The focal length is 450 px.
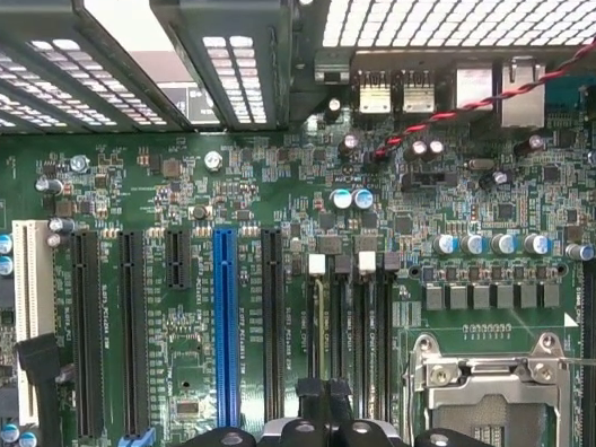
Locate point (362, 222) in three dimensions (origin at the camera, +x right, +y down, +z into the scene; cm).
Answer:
(2.9, 0.0, 19.9)

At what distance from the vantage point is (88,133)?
197mm

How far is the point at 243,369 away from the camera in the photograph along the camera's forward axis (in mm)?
197

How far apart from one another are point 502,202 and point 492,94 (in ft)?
0.168

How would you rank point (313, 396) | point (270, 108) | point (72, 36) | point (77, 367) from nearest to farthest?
point (72, 36) → point (313, 396) → point (270, 108) → point (77, 367)

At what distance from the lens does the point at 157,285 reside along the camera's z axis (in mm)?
197

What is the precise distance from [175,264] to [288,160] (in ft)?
0.219

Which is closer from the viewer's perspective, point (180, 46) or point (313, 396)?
point (180, 46)

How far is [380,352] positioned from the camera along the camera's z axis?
19.7 centimetres

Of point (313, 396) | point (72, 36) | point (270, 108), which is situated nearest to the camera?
point (72, 36)

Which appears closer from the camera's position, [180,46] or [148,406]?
[180,46]

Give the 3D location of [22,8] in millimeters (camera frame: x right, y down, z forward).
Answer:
(-55, -42, 88)

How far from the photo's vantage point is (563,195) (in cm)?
20.2

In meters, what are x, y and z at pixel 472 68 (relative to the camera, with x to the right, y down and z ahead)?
(0.067, -0.060, 0.173)

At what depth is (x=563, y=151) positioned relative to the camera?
20.2 cm

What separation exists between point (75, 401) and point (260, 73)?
166mm

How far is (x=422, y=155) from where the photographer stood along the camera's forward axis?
0.191 metres

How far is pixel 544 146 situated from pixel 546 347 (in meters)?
0.091

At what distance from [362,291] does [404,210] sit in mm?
41

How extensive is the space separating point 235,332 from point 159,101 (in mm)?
101

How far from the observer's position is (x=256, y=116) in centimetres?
17.6

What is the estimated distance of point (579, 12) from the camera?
139 mm

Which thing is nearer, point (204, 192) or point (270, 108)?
point (270, 108)
